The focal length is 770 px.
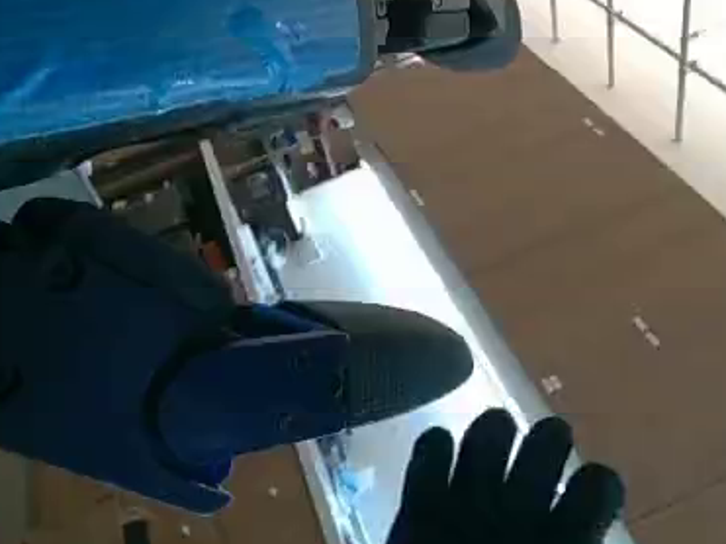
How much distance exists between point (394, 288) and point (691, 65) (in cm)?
159.2

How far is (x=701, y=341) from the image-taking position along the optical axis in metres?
2.246

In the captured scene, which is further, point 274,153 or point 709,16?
point 274,153

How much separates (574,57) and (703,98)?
770 millimetres

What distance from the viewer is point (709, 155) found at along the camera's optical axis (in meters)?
3.172

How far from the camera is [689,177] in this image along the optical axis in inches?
121.64

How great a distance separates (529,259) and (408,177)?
73.0 centimetres

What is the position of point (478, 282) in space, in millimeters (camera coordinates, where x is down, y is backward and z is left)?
(34, -2645, -398)

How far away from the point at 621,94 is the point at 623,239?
1.223 meters

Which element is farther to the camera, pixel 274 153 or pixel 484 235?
pixel 274 153

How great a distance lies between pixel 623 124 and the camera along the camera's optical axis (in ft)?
11.011

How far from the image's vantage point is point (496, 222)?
284.6 cm

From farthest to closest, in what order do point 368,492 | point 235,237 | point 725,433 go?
point 235,237
point 368,492
point 725,433

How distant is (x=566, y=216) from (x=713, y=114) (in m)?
1.000

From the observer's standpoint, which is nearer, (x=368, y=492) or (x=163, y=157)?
(x=368, y=492)

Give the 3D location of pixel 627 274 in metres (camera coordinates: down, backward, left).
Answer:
(0.008, -2.505, -0.866)

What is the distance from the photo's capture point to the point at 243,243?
3.123 metres

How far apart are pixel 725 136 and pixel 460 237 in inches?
51.58

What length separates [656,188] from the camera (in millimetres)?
2766

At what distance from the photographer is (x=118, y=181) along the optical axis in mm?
3626

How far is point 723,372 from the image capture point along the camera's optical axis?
215.2cm

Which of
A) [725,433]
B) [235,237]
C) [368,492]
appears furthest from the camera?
[235,237]

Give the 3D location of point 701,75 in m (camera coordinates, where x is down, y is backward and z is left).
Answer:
(-0.825, -3.141, -1.419)
